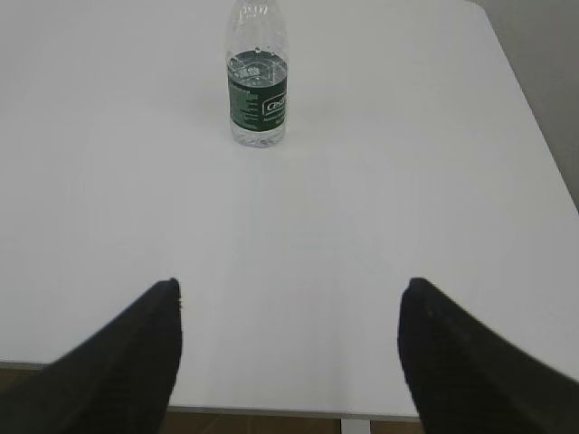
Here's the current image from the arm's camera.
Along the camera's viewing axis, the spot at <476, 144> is 0.491 meters out.
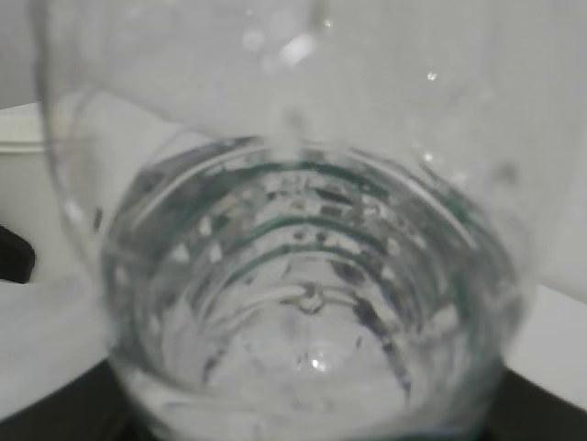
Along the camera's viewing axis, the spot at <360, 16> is 0.496 meters out.
